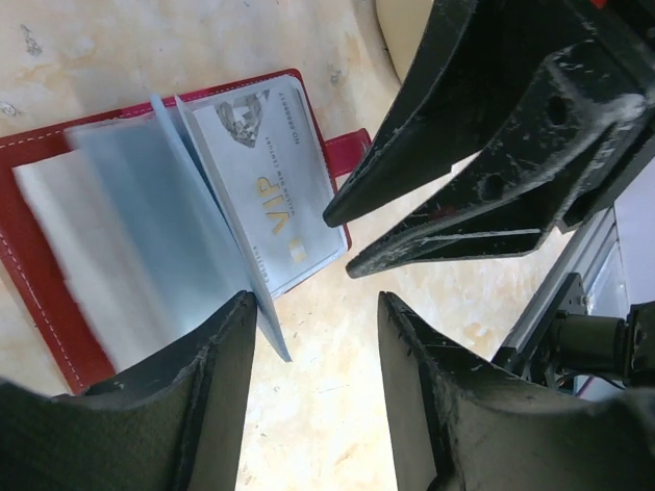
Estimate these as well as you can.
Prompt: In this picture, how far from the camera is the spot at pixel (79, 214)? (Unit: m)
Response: approx. 0.160 m

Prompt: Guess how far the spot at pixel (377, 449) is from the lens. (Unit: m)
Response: approx. 0.285 m

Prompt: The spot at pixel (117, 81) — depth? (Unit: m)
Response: approx. 0.172 m

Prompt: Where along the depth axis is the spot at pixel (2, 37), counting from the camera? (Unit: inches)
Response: approx. 5.7 in

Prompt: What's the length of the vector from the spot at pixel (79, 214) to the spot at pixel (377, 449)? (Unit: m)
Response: approx. 0.224 m

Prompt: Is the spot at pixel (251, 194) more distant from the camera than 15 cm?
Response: yes

